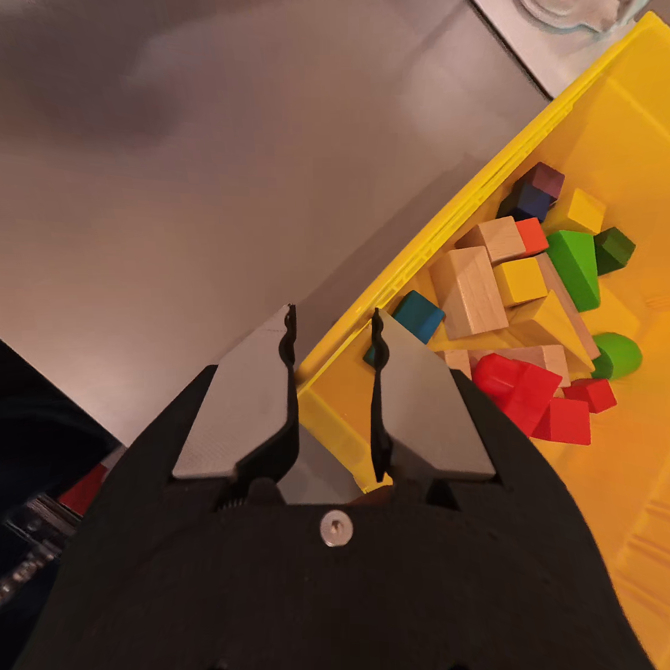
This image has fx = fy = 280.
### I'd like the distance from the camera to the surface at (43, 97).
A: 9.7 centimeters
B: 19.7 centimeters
B: 19.7 centimeters

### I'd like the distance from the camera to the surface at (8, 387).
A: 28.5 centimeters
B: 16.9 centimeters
A: 28.5 centimeters

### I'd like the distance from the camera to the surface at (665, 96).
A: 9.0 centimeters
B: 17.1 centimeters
B: 17.1 centimeters

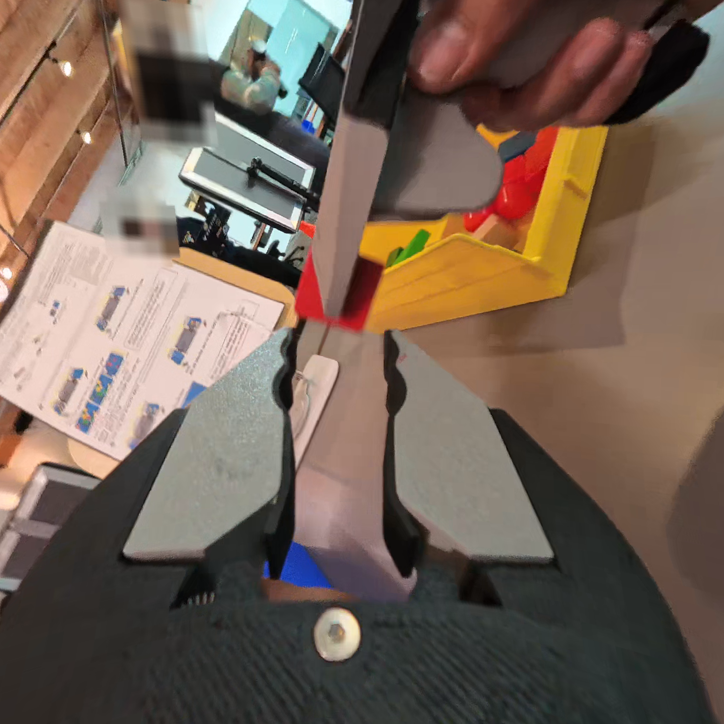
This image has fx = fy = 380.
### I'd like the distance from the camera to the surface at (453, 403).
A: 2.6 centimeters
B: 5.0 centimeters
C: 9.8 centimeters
C: 9.8 centimeters

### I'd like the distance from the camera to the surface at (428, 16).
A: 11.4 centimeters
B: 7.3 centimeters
A: 11.4 centimeters

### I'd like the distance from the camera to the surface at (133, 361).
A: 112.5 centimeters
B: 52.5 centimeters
B: 52.5 centimeters

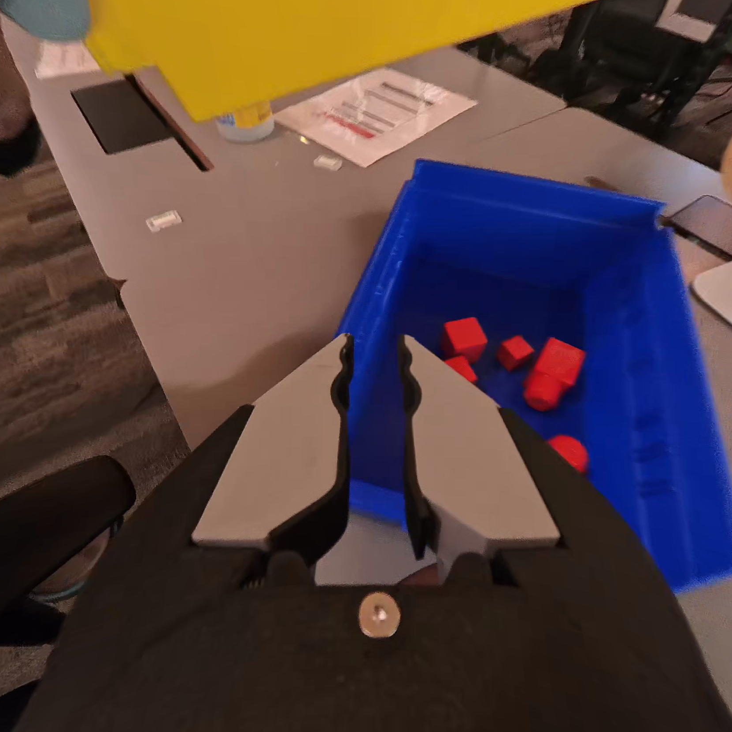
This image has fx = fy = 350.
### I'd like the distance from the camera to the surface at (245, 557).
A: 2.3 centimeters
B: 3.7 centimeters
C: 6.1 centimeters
C: 6.1 centimeters

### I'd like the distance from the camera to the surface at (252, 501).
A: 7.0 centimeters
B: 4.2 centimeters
A: 7.0 centimeters

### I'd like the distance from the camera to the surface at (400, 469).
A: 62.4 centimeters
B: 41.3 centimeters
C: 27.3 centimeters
C: 27.3 centimeters

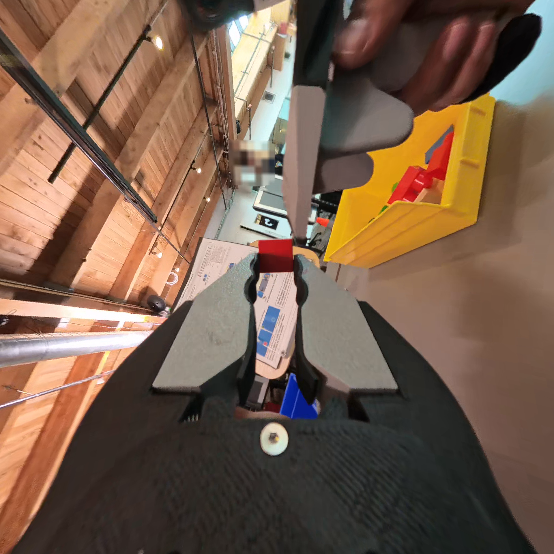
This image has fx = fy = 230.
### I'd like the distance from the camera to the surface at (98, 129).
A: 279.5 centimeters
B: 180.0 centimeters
A: 279.5 centimeters

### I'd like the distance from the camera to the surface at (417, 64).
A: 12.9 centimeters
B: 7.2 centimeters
A: 12.9 centimeters

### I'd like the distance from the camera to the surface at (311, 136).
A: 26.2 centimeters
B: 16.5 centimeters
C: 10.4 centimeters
C: 10.4 centimeters

